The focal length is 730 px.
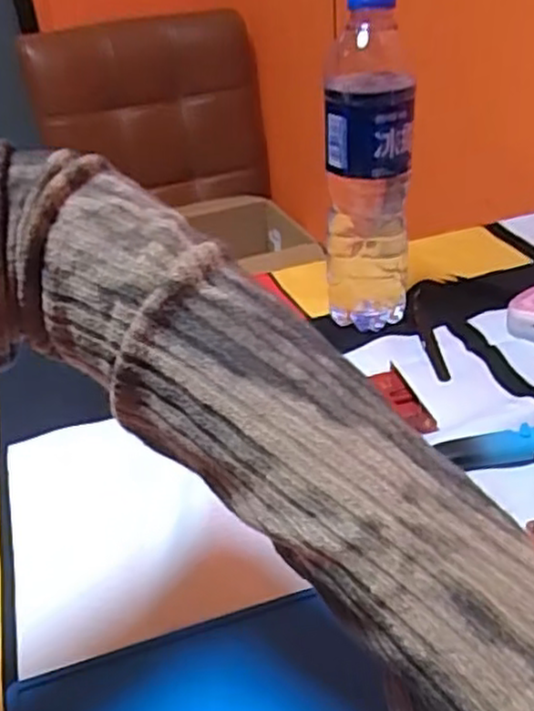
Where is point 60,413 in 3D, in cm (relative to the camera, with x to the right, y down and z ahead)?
(-14.1, 4.3, 50.7)

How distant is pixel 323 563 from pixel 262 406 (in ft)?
0.151

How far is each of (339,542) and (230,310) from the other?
78mm

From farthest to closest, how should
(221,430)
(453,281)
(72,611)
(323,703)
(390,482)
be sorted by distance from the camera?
(453,281) > (72,611) > (323,703) > (221,430) > (390,482)

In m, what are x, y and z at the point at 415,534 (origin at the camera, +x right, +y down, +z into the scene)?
(0.037, 0.044, 0.172)

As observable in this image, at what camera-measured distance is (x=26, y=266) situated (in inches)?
9.62

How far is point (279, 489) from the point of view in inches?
7.48

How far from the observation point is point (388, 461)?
7.39 inches

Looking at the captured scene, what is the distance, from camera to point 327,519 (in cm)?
18.0

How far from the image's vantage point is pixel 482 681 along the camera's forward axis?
0.151 m

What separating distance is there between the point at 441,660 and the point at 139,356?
0.400 ft

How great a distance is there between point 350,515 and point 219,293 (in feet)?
0.270

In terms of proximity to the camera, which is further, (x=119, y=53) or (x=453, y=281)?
(x=119, y=53)

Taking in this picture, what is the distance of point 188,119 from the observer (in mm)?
1539

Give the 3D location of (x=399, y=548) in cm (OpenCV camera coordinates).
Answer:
(3.2, 4.7, 17.0)

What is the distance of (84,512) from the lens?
0.508 meters

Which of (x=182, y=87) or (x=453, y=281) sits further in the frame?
(x=182, y=87)

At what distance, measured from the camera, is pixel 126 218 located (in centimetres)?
24.6

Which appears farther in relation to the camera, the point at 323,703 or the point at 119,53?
the point at 119,53

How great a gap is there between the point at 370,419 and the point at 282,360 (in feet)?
0.099

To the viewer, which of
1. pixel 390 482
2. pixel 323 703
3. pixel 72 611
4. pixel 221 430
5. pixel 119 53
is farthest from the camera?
pixel 119 53

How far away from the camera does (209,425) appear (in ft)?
0.680

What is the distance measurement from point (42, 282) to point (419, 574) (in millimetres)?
152
